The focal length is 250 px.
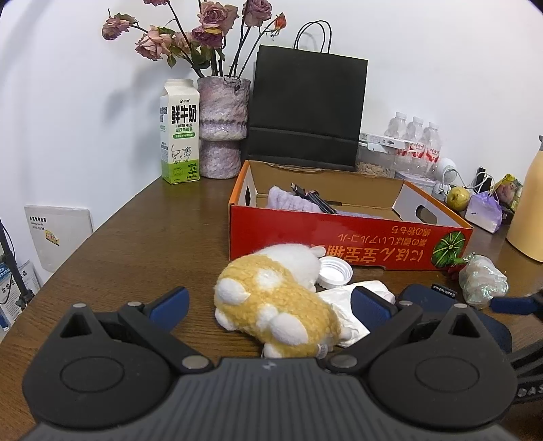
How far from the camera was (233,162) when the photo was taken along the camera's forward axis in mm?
576

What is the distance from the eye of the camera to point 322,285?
25.3cm

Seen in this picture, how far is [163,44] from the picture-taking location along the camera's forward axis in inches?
13.82

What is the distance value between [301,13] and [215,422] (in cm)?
75.5

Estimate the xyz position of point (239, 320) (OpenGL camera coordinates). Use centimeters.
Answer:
(-2.2, -6.6, -17.0)

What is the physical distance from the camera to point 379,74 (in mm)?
560

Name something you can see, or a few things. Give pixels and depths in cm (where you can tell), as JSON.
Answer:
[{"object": "worktop", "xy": [136, 231], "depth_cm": 32.9}, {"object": "red cardboard box", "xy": [350, 237], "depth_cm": 26.6}, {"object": "lilac cloth", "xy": [288, 200], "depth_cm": 33.3}, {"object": "crumpled white tissue", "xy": [346, 306]}, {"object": "white cap", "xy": [334, 270], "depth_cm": 25.7}, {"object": "dark cable", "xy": [314, 200]}]

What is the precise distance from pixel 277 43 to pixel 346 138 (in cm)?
31.4

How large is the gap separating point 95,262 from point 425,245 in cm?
40.5

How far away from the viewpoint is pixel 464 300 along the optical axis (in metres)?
0.236

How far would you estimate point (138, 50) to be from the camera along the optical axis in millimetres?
350

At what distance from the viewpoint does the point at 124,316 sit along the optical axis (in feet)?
0.259

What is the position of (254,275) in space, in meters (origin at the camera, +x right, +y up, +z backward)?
(-0.011, -0.034, -0.176)

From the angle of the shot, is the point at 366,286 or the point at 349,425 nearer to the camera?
the point at 349,425

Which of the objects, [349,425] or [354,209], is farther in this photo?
[354,209]

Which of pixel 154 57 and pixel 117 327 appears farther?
pixel 154 57

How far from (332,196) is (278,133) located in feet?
0.620

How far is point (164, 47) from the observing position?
0.357 meters
